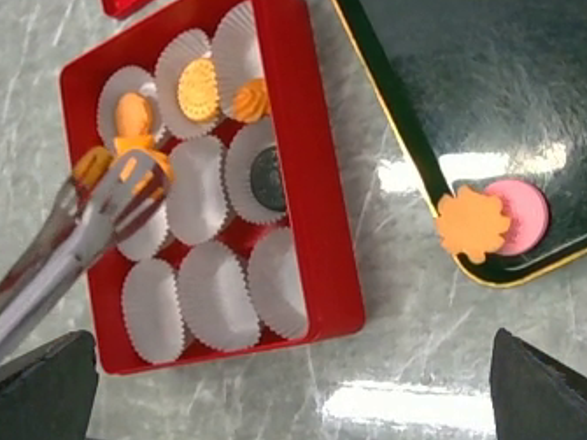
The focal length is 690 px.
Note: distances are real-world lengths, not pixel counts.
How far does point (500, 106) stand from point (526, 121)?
19 mm

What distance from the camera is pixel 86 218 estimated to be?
1.410ft

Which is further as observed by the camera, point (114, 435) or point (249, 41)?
point (114, 435)

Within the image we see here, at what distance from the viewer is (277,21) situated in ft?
1.502

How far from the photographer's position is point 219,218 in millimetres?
505

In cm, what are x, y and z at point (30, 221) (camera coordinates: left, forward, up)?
(25.6, 67.6, -0.2)

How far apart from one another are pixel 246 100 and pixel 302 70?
0.149 ft

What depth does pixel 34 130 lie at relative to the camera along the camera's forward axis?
67.8cm

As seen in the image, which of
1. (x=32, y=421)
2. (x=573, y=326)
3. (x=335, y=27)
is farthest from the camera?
(x=335, y=27)

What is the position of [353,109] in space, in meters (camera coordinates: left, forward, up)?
(-0.041, 0.474, 0.075)

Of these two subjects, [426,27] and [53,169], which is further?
[53,169]

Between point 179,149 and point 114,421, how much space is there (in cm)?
25.1

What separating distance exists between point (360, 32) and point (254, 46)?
85mm

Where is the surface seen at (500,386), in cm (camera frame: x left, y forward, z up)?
(-4.2, 13.7, -3.4)

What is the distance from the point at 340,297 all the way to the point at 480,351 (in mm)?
94

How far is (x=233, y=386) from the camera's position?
52.5 centimetres

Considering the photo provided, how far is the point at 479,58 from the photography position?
1.382 ft

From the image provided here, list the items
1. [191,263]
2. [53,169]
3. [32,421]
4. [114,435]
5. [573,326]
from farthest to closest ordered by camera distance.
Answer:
[53,169]
[114,435]
[191,263]
[573,326]
[32,421]

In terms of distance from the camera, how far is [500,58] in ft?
1.358

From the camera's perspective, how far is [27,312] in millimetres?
414

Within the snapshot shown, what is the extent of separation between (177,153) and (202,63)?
7.0 centimetres

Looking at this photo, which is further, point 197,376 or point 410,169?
point 197,376

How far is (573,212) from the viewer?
384mm
